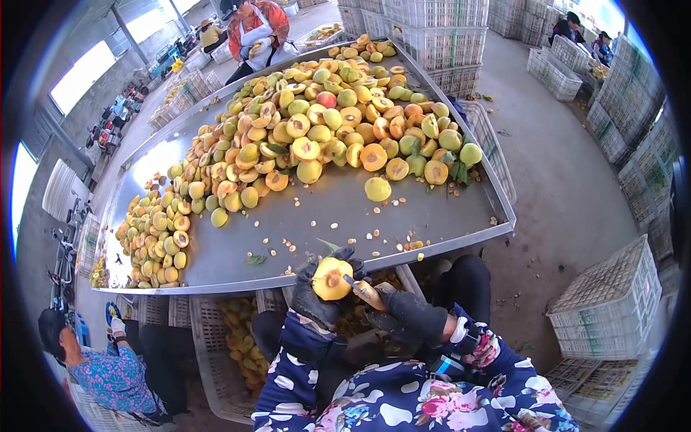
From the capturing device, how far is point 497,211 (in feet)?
1.485

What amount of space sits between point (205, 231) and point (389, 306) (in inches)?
24.48

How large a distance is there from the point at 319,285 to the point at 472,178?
461 millimetres

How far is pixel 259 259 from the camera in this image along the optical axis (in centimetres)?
53.3

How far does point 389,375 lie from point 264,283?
1.064 feet

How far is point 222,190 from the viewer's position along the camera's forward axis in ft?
1.876

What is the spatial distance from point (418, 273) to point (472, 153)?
1.884 ft

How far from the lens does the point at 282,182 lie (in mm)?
584

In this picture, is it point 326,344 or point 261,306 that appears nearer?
point 326,344

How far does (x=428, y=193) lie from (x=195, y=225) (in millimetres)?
744

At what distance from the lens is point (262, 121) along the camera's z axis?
0.557 meters

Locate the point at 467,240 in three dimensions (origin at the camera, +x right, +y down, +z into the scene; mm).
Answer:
(240, 58, 409)

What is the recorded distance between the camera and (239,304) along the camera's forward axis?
2.567 feet

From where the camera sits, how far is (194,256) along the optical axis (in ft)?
1.920

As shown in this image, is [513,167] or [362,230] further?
[513,167]

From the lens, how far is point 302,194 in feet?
1.955

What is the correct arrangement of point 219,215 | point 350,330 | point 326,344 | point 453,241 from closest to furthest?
point 326,344 → point 453,241 → point 219,215 → point 350,330

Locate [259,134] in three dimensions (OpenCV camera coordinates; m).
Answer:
(-0.269, -0.233, 0.585)

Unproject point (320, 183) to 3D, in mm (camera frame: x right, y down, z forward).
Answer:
(-85, -81, 608)

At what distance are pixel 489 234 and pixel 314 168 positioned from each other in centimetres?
46.0

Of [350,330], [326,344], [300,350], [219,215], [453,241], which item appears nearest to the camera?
[300,350]

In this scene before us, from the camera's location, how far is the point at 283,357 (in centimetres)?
27.9

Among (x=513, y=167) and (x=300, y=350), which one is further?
(x=513, y=167)
